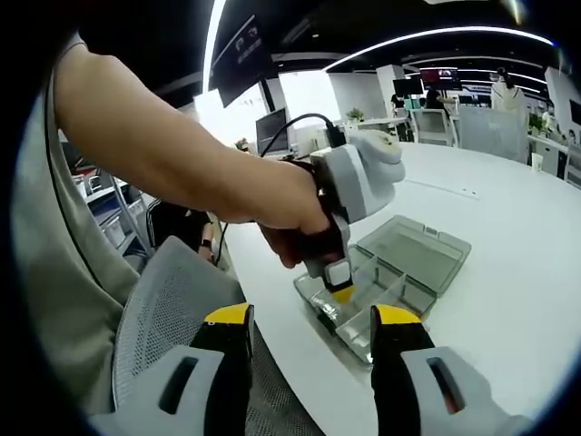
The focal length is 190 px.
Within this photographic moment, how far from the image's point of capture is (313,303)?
222 mm

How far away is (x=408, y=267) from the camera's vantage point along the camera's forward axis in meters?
0.258

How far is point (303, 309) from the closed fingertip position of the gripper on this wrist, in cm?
16.2

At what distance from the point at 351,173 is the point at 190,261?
0.306 m

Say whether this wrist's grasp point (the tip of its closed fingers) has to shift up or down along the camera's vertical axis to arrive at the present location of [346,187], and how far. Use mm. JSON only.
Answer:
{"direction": "up", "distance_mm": 82}

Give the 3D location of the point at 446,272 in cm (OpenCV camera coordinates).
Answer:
(20.6, 7.6, 21.8)

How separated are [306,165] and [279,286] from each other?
23.5 cm

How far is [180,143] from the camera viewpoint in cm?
10.0

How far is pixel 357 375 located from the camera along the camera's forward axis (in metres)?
0.159

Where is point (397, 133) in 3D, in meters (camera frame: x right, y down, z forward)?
(1.950, -1.841, 3.436)

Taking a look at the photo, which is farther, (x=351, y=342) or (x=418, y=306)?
(x=418, y=306)

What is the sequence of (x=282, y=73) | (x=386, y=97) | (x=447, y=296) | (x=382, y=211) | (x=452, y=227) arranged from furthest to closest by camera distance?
(x=386, y=97) → (x=282, y=73) → (x=382, y=211) → (x=452, y=227) → (x=447, y=296)

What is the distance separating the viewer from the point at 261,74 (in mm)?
644

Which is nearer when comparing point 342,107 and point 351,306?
point 351,306

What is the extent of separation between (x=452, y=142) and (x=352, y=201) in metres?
2.279

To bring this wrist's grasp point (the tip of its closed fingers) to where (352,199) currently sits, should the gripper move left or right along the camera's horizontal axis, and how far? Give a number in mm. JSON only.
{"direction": "right", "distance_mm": 27}

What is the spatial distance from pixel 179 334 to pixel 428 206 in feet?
1.795

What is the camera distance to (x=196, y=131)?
10.8 cm

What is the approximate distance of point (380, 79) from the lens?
4251mm

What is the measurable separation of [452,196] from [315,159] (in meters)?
0.460

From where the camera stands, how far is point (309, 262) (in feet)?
0.612

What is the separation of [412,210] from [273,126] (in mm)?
824

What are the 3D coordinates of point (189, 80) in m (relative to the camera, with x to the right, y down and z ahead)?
(-2.315, -2.804, 2.514)

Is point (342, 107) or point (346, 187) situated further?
point (342, 107)

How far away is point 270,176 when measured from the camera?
0.131 m

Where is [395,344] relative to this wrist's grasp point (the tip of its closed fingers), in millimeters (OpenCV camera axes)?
(28, -2, -64)

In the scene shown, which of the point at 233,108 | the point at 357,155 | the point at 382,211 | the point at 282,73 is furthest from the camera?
the point at 282,73
